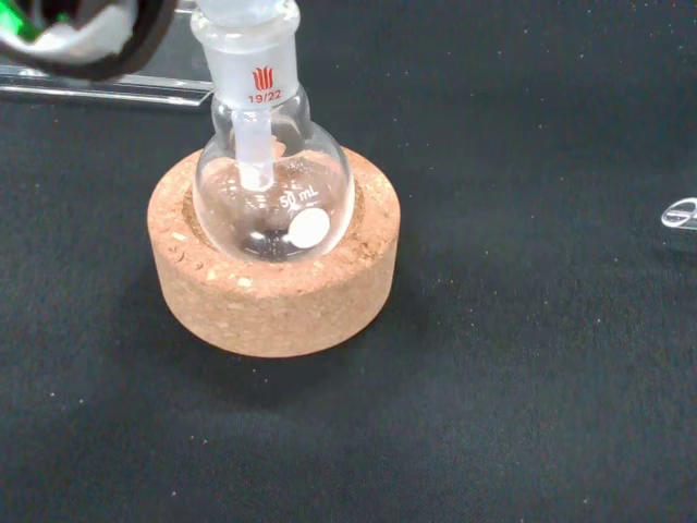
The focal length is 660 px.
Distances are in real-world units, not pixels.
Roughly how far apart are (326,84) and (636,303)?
17.6 centimetres

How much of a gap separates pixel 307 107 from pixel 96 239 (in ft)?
0.321

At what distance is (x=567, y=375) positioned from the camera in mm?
204

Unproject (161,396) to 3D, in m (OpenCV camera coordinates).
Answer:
(-0.054, 0.038, 0.191)

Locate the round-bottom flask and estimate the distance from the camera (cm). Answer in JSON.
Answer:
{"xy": [272, 185], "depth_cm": 18.7}

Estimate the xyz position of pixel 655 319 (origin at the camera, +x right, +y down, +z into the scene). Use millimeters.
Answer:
(101, 19, 223)

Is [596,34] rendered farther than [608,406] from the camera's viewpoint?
Yes

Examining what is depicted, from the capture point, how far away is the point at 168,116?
11.61 inches

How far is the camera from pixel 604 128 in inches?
12.12

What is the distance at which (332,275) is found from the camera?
0.616 ft

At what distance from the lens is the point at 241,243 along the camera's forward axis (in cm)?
19.2

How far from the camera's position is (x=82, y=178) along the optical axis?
260mm

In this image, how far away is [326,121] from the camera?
0.983ft

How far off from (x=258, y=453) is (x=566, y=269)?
127 millimetres

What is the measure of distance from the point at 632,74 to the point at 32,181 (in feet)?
0.950

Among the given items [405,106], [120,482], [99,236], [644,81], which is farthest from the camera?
[644,81]

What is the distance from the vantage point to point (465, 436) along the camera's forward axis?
0.612 ft

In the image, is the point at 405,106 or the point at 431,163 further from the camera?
the point at 405,106
